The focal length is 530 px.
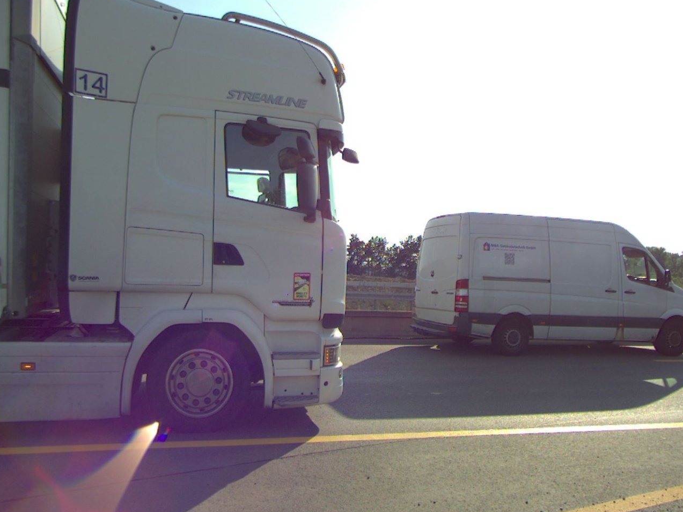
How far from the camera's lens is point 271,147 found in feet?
14.8

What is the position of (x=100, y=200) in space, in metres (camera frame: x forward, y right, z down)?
(4.28, -2.01, -0.44)

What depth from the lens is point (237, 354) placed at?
4.59m

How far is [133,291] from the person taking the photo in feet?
14.6

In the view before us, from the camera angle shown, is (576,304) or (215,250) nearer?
(215,250)

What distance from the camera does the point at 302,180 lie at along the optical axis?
193 inches

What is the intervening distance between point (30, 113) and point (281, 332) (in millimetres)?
2786

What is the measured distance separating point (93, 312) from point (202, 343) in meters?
0.96

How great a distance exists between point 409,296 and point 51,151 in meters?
7.25

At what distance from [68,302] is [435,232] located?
22.3 feet

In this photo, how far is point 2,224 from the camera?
4667mm

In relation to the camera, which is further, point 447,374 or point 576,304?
point 576,304

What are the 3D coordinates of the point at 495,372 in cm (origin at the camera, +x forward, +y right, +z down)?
(802, 228, 167)

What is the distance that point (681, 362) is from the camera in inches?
381

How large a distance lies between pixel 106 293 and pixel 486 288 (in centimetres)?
719

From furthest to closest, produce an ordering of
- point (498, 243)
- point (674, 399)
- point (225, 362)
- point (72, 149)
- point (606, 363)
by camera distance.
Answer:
1. point (498, 243)
2. point (606, 363)
3. point (674, 399)
4. point (225, 362)
5. point (72, 149)

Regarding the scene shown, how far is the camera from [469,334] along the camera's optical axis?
9836 mm

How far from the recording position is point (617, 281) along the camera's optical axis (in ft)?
35.3

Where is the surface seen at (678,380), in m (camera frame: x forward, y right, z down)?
(7.94, 4.83, 1.73)

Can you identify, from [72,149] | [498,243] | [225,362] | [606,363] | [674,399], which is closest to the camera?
[72,149]

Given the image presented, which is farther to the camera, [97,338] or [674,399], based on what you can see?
[674,399]

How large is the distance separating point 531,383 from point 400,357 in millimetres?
2210

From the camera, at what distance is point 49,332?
440 cm
